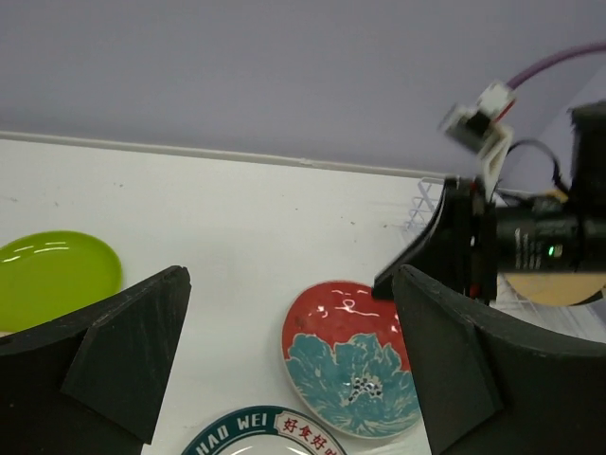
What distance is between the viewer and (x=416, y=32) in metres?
0.63

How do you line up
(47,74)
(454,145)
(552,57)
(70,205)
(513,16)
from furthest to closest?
(454,145), (552,57), (513,16), (47,74), (70,205)

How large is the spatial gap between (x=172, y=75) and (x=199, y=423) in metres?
0.52

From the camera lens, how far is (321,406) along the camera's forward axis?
419 millimetres

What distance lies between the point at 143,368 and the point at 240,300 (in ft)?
1.31

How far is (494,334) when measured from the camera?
3.04 inches

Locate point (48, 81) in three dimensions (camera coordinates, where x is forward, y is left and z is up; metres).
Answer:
(0.569, 0.399, 0.236)

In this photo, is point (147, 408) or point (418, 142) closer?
point (147, 408)

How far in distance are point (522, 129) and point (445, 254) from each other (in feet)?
2.41

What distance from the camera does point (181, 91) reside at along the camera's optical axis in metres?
0.62

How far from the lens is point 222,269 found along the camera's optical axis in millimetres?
526

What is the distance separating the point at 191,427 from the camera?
0.38 meters

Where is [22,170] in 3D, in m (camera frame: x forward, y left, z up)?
(0.542, 0.420, 0.093)

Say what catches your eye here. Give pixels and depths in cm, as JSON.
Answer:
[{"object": "red plate", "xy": [350, 365], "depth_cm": 47.4}]

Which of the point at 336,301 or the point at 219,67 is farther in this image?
the point at 219,67

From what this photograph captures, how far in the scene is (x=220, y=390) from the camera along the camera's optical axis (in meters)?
0.42

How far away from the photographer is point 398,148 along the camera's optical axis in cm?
82.3

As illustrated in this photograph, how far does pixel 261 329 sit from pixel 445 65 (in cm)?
57.9
